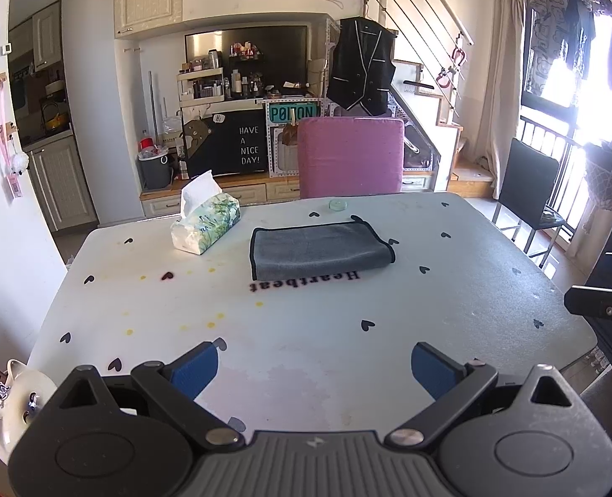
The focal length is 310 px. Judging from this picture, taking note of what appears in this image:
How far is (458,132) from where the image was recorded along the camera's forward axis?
2.326 meters

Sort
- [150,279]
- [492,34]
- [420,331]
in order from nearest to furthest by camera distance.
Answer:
[420,331] → [150,279] → [492,34]

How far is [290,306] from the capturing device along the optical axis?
22.08 inches

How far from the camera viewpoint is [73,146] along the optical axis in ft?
5.850

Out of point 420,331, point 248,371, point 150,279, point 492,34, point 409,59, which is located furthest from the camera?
point 492,34

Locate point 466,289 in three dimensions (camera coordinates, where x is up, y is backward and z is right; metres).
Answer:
(-0.082, -0.591, 0.336)

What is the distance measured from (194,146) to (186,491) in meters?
2.379

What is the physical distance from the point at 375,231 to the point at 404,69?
5.981ft

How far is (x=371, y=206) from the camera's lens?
0.885 metres

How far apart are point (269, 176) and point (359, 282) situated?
72.52 inches

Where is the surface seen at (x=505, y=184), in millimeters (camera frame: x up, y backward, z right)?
(449, -1725, 1300)

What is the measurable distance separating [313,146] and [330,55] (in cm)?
68.0

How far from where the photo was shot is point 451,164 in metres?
2.500

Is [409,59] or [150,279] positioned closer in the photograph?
[150,279]

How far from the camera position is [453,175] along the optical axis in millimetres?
2610

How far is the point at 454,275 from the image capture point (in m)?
0.631

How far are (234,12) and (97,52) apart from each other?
95.7 cm

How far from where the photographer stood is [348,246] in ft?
2.268

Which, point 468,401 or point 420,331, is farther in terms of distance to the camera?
point 420,331

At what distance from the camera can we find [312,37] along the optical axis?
6.937 ft

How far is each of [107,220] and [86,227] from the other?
25.6 cm

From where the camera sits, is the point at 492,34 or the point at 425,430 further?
the point at 492,34

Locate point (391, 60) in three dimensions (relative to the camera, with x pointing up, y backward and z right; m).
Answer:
(1.343, -1.855, 0.584)
